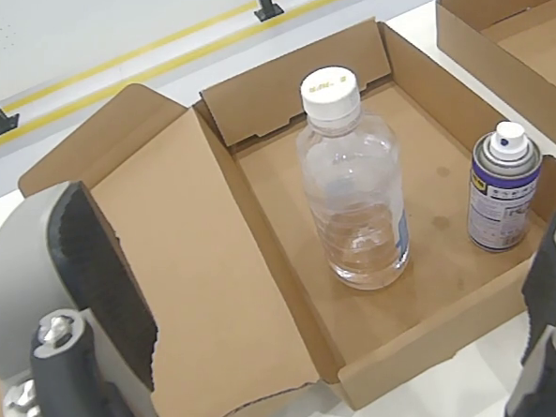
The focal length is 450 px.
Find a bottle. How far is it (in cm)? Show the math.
Pixel: (353, 179)
Edges: (304, 186), (400, 170)
Apparent size = √((400 − 304)² + (186 − 170)²) = 97 px
Actual size ≈ 5.8 cm
Distance from the camera = focal length × actual size / apparent size = 450 × 5.8 / 97 = 26.9 cm
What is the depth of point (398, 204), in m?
0.29
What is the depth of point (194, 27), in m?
2.38
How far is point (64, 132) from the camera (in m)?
2.12
